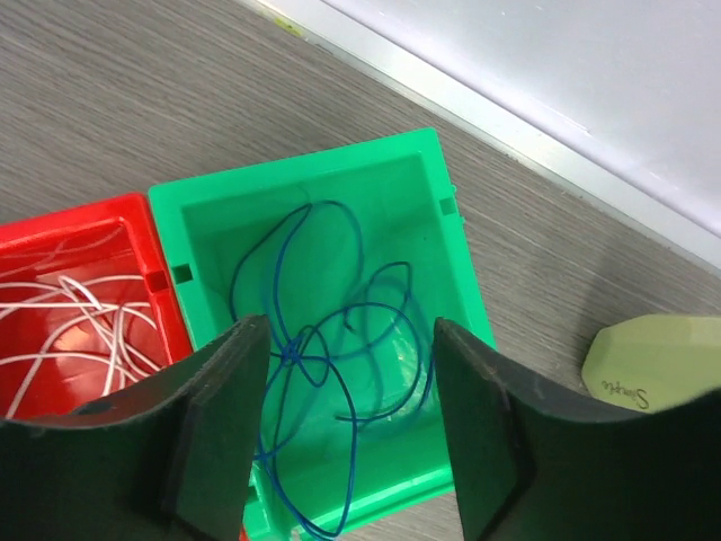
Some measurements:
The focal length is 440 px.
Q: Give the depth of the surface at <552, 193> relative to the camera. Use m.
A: It's 0.29 m away.
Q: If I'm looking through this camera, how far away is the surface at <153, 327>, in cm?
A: Close to 23 cm.
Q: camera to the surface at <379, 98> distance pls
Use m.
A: The surface at <379, 98> sits about 0.27 m away.
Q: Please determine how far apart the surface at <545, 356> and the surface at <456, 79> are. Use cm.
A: 19 cm or so.
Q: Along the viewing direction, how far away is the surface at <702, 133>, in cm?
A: The camera is 24 cm from the surface at <702, 133>.
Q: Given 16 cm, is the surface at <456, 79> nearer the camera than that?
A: no
